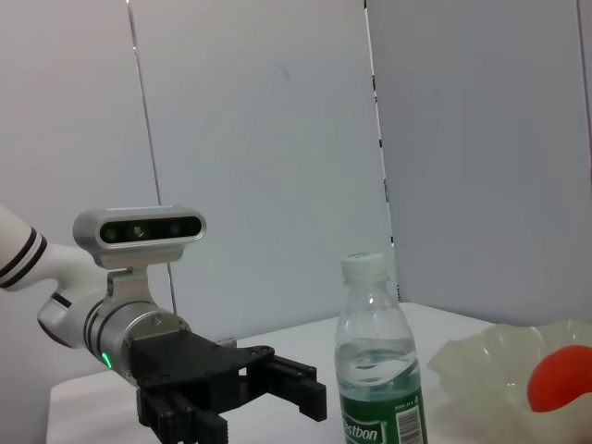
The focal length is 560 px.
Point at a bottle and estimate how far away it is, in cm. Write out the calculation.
Position in the image: (376, 365)
Opposite edges: (335, 355), (415, 346)
Size in pixels = sqrt((415 - 335)^2 + (355 - 346)^2) = 81 px
Physical size ≈ 5.6 cm
Distance from the camera = focal length * physical size / size in pixels = 560 * 5.6 / 81 = 38.7 cm
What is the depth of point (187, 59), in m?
0.87
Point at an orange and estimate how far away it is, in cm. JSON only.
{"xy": [561, 379], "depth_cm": 45.3}
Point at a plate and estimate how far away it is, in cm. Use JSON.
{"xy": [499, 371], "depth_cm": 56.0}
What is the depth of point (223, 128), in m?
0.89
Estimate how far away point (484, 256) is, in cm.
84.1
